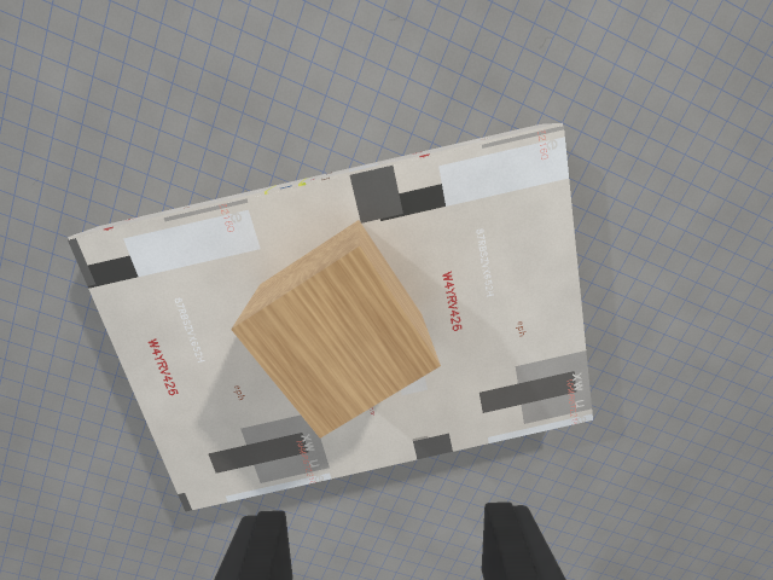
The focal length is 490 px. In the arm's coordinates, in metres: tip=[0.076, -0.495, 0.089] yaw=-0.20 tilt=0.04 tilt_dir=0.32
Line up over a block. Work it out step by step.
Block: pixel (337, 331)
Where the gripper would land: (372, 356)
Offset right in the image ≈ -0.012 m
Offset up in the image ≈ 0.032 m
Image right, in the arm's axes = (cos(yaw), sin(yaw)) = (cos(-0.20), sin(-0.20)) = (0.980, -0.199)
Image up, in the arm's axes = (-sin(yaw), cos(yaw)) = (0.199, 0.980)
Move = offset right × image right + offset up × image up = -0.012 × (0.980, -0.199) + 0.032 × (0.199, 0.980) = (-0.005, 0.034) m
Target = tip + move = (0.076, -0.495) + (-0.005, 0.034) = (0.071, -0.461) m
Length of the move = √((-0.005)² + 0.034²) = 0.034 m
Lined up before the move (within 0.02 m)? 0.034 ≥ 0.02, so no
